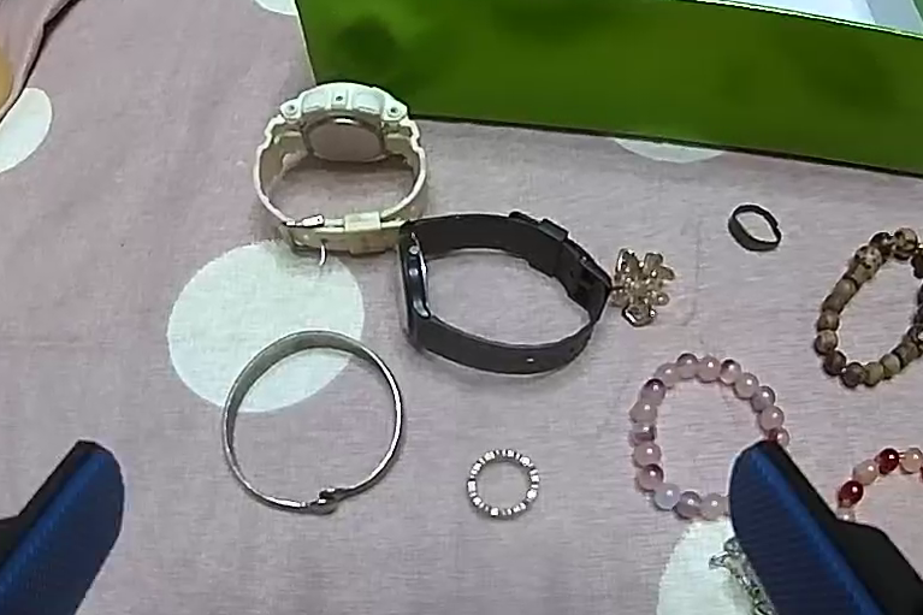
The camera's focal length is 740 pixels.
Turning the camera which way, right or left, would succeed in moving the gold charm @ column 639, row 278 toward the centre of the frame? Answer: right
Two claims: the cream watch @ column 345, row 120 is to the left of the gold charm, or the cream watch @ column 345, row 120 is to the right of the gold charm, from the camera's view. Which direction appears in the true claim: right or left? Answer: left
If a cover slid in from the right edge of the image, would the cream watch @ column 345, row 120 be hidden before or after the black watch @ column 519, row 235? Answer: after
